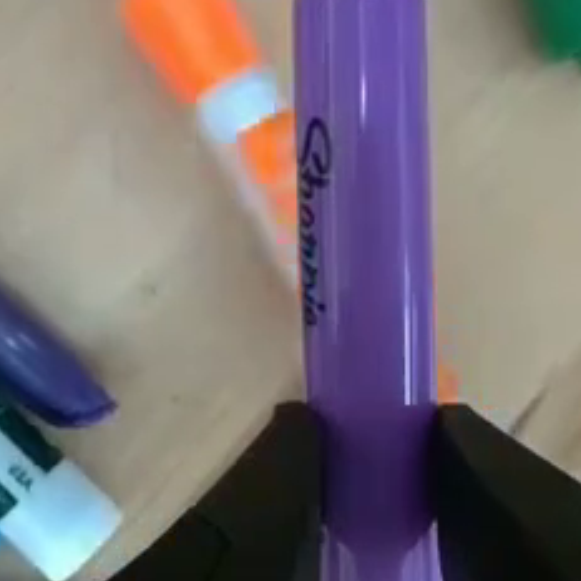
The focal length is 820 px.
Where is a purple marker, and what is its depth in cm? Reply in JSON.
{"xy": [370, 74], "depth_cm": 9.6}
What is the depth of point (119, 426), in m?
0.165
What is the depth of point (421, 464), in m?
0.100
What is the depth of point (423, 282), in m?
0.100
